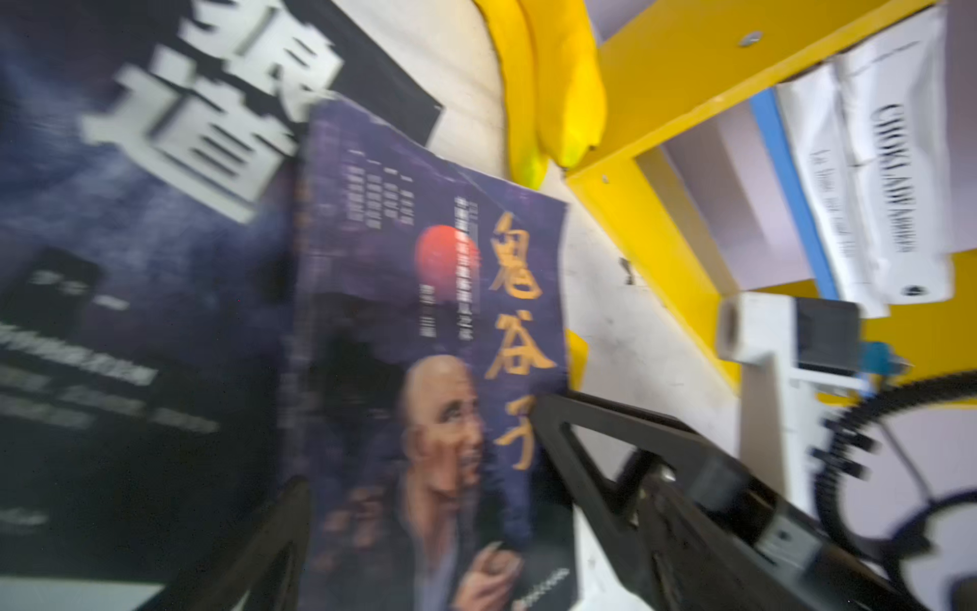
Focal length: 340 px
Prompt: What's the horizontal offset of the yellow banana at column 571, row 94 from the tool tip in this view?
Response: Should be 0.053 m to the right.

Prompt: Is moving up or moving down in the wrist cam view what aims the gripper at the yellow banana at column 571, row 94?
Response: Up, in the image.

Prompt: The yellow banana at column 571, row 94: how far in front of the fingers, along the direction the hand points?
Response: About 0.168 m along the axis.

